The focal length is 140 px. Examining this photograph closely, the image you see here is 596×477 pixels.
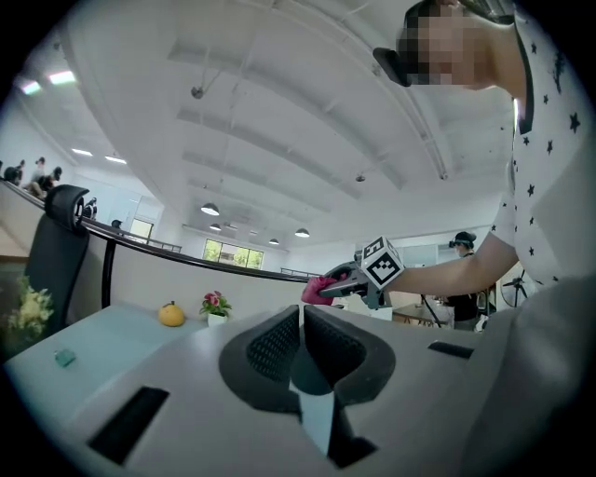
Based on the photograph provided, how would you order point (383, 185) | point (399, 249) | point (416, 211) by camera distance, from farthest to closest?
point (399, 249) > point (383, 185) > point (416, 211)

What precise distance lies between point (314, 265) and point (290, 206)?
8.624 feet

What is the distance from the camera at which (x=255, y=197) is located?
17.472 ft

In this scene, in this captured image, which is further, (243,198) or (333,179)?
(243,198)

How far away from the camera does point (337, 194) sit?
4.605 meters

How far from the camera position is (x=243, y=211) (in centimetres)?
619.0

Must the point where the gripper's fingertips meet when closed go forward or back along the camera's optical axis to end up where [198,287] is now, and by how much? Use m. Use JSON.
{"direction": "forward", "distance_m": 0.398}

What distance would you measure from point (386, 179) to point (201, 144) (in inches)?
202.69

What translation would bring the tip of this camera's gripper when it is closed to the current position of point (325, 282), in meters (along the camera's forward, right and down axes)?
(0.206, 0.052, 0.056)

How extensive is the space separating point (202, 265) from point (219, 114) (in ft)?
11.222

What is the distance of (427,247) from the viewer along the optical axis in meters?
3.810

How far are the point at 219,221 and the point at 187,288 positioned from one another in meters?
6.305

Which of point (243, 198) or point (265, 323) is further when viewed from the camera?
point (243, 198)

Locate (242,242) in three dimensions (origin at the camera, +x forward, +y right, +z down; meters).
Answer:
(6.043, -2.568, 0.306)

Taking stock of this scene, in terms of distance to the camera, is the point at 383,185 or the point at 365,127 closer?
the point at 365,127

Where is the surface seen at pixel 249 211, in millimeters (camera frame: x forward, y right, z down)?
(6154, -2312, -1139)

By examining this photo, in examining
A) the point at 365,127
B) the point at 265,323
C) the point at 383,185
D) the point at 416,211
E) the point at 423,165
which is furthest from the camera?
the point at 383,185

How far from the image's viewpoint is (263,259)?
20.123ft

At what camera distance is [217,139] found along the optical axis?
2830 mm

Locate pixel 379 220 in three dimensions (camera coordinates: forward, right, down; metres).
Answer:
(3.936, 2.427, -0.475)

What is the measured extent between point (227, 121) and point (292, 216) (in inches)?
170.47

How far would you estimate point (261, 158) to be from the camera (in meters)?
3.498

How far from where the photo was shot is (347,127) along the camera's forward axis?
2227 mm

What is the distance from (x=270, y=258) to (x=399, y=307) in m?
5.470

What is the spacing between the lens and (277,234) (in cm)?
665.3

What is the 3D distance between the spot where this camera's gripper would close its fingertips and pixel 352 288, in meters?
0.212

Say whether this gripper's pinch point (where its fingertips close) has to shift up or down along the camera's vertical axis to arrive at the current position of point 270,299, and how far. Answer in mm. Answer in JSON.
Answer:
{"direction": "down", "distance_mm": 264}
